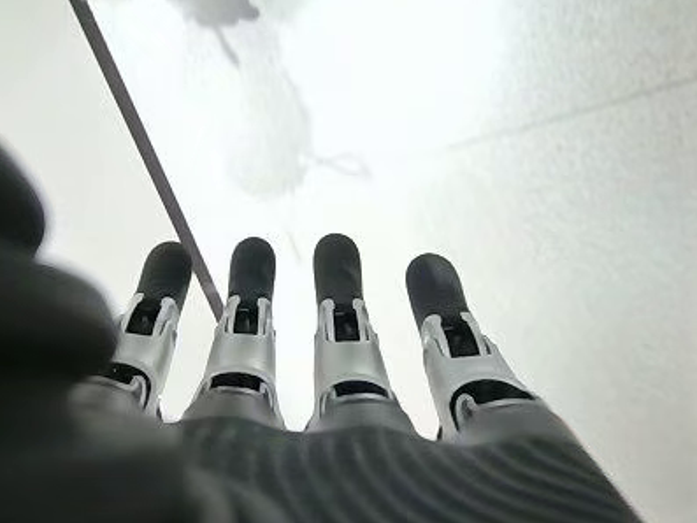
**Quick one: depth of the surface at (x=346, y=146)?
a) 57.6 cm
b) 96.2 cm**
a)

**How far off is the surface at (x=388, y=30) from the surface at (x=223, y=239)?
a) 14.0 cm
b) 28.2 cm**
b)

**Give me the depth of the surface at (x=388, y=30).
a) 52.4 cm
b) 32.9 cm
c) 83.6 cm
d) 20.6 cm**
a)

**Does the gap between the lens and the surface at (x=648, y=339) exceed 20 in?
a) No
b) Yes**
b)

